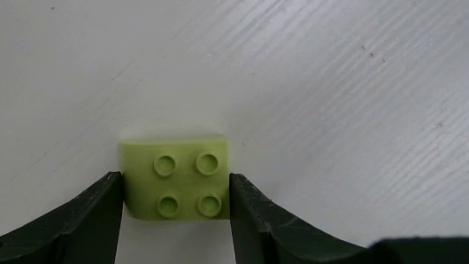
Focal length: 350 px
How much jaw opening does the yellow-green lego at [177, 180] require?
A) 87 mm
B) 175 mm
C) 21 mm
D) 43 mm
D
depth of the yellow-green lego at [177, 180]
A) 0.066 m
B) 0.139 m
B
